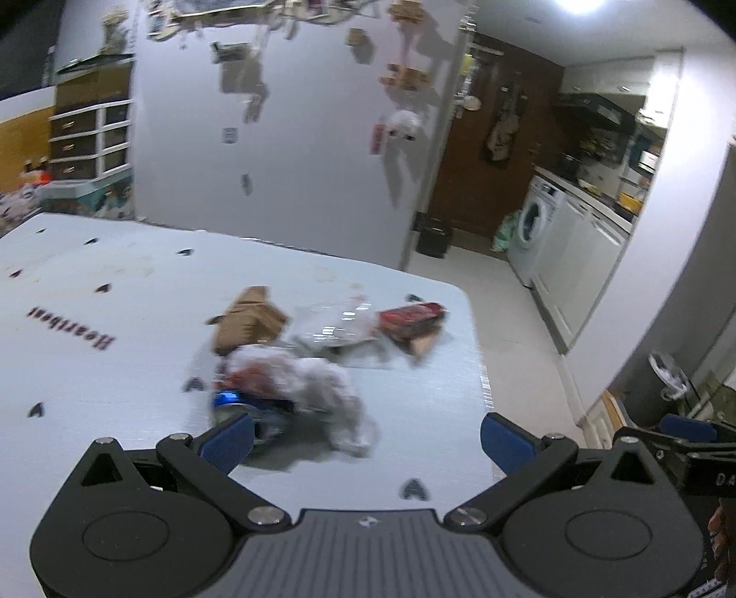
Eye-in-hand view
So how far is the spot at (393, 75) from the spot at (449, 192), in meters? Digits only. 2.302
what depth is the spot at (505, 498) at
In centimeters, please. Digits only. 6.6
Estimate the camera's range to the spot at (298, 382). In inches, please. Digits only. 12.0
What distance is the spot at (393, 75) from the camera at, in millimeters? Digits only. 804
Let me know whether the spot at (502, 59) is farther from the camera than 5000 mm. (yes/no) No
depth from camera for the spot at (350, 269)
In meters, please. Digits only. 0.611
